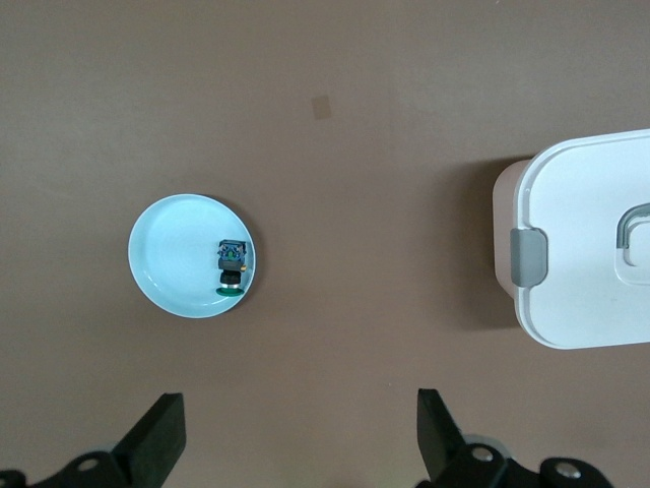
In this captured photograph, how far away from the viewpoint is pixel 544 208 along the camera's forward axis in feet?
1.348

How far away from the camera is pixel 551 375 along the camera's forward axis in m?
0.622

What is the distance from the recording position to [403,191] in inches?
22.12

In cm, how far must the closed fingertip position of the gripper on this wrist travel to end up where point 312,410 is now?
51.7

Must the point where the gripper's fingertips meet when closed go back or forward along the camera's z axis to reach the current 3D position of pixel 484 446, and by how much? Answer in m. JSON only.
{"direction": "back", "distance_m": 0.058}

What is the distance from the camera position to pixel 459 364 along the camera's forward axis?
24.39 inches

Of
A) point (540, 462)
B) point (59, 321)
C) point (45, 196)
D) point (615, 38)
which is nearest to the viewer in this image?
point (615, 38)

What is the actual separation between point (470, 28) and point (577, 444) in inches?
26.34

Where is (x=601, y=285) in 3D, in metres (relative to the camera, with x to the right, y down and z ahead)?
(0.299, 0.040, 0.427)

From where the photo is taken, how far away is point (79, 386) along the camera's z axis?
63.6 centimetres

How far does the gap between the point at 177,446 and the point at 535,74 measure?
59.3cm

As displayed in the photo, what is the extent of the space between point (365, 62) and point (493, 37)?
0.172 meters

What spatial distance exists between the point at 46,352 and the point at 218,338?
11.06 inches

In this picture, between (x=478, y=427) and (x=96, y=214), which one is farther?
(x=478, y=427)

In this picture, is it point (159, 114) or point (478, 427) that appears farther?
point (478, 427)

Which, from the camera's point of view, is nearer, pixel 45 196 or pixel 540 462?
pixel 45 196

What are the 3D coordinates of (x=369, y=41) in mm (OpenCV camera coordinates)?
(54, -275, 519)

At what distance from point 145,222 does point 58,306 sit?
0.207m

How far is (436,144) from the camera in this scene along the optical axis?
0.547 metres

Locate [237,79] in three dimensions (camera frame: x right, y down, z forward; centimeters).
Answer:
(-12.3, -22.8, 53.1)

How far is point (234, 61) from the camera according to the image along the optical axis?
0.526m

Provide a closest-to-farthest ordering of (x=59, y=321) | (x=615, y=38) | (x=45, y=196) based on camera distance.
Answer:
(x=615, y=38) < (x=45, y=196) < (x=59, y=321)

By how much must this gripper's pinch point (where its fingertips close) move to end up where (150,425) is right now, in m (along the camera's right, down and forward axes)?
(-0.046, -0.006, -0.041)

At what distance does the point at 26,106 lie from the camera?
0.542 meters

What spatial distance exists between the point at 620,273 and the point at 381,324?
1.021ft

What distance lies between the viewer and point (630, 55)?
51.9 cm

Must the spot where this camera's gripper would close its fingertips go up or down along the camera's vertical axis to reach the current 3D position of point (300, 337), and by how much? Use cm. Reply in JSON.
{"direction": "down", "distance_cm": 7.6}
